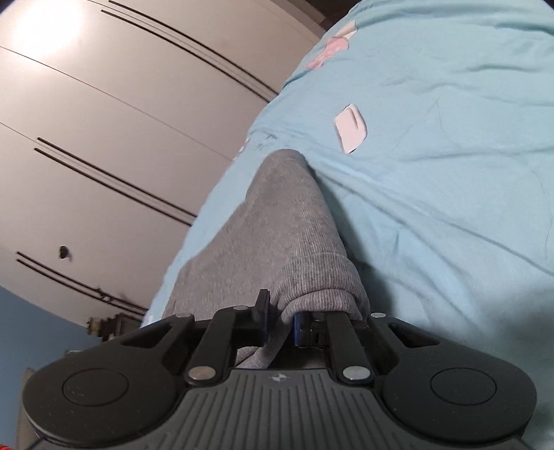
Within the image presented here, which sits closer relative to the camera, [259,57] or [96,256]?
[259,57]

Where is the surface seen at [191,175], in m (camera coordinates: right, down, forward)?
(-0.453, -0.267, 1.315)

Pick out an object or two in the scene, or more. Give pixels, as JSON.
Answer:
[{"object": "bed", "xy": [434, 172]}, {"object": "pants", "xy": [287, 235]}]

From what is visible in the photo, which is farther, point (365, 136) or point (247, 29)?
point (247, 29)

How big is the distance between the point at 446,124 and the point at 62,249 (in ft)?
6.25

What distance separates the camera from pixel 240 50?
1.06m

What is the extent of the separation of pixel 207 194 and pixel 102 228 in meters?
0.69

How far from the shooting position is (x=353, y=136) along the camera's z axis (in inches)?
9.07

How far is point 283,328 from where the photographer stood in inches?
4.44

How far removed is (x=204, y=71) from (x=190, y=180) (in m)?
0.58

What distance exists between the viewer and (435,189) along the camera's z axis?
0.14 metres

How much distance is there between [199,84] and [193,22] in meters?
0.34

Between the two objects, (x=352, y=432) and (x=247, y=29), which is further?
(x=247, y=29)

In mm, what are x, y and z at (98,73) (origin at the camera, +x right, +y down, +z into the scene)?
(-880, -761, 905)

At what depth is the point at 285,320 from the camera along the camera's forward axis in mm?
111

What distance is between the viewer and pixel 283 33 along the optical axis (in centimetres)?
106.0

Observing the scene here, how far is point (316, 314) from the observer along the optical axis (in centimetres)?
10.0

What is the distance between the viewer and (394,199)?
162mm
